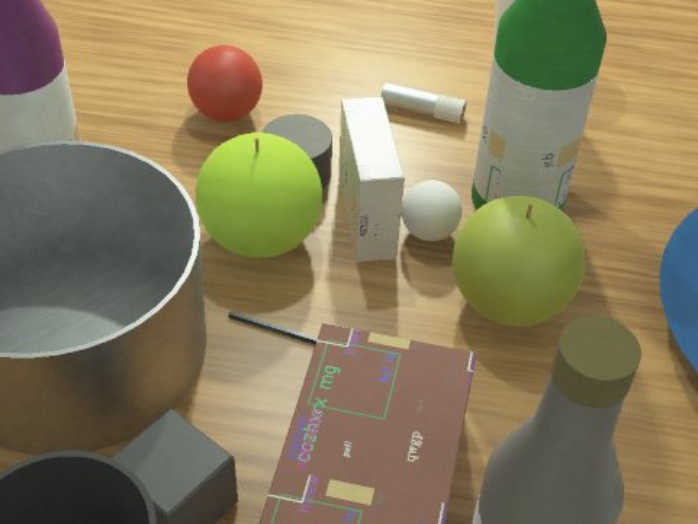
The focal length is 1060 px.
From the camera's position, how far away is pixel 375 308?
0.701 metres

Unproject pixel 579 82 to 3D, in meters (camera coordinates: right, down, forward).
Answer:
(0.144, -0.112, 0.666)

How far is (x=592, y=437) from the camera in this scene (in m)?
0.402

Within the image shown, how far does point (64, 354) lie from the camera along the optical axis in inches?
21.56

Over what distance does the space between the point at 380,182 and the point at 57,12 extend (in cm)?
39.5

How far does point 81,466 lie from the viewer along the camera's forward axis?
0.499 meters

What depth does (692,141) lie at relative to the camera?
830 millimetres

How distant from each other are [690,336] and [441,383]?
0.189 metres

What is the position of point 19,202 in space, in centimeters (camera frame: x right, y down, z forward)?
(-20.9, -3.8, 67.9)

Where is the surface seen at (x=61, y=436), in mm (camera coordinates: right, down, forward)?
(-162, 99, 600)

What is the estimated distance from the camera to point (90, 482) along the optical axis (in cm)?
50.6

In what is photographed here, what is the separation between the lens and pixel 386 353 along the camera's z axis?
1.951ft

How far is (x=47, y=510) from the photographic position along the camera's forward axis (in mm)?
514

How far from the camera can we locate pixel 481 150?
0.738 metres
